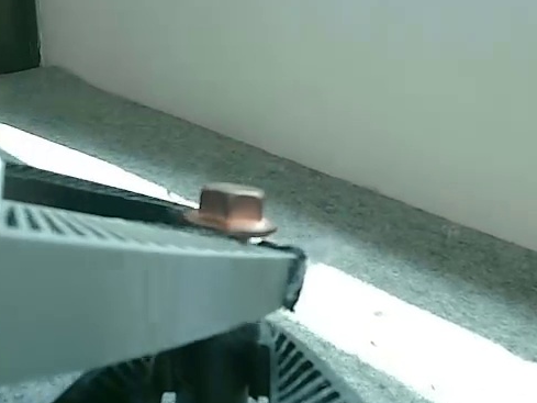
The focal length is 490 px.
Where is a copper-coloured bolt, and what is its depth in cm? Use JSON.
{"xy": [231, 210], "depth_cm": 12.0}
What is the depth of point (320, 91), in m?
0.489
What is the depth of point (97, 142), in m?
0.519
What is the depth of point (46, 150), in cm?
49.1
